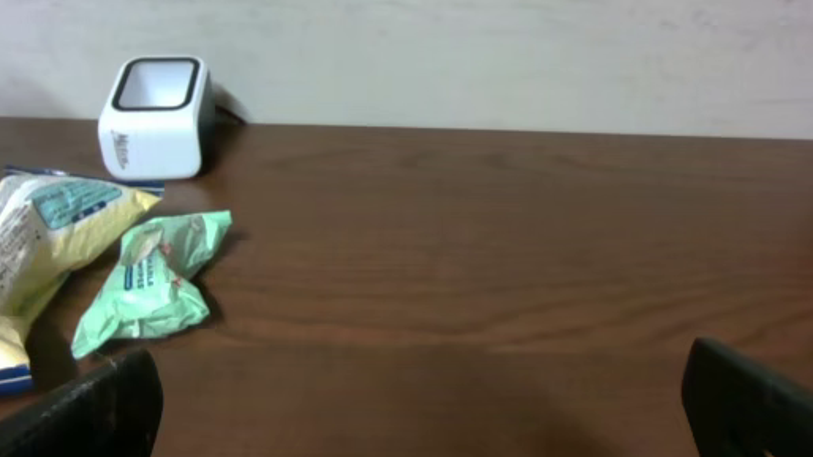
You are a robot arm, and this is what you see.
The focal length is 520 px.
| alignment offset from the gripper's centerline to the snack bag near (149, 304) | 157 millimeters left; 107 millimeters down |
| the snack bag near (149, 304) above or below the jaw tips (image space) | above |
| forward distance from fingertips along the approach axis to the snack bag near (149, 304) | 178 millimeters |
